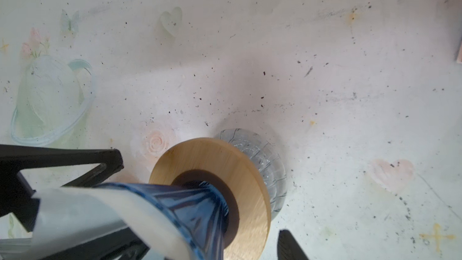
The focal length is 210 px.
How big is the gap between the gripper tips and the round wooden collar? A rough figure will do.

about 64 millimetres

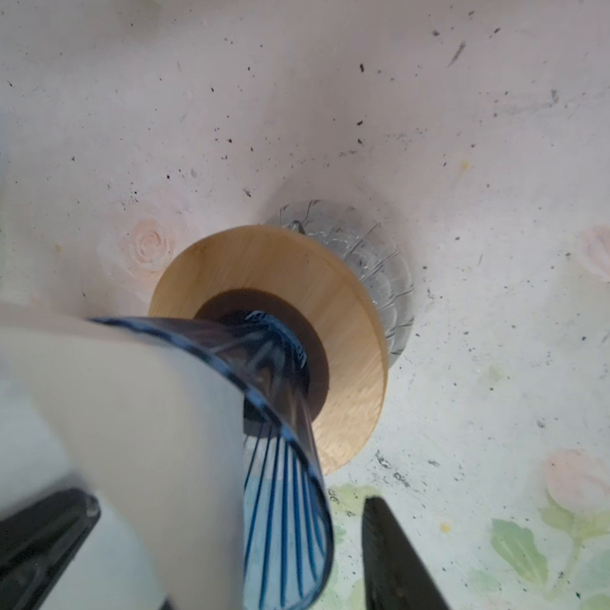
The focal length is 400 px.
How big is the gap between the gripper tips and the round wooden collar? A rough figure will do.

about 80 millimetres

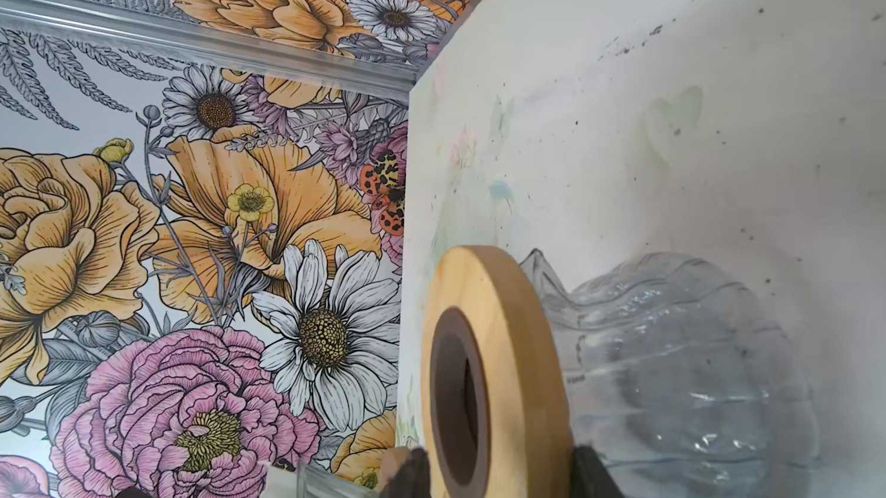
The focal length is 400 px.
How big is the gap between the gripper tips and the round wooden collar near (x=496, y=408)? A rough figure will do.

about 13 millimetres

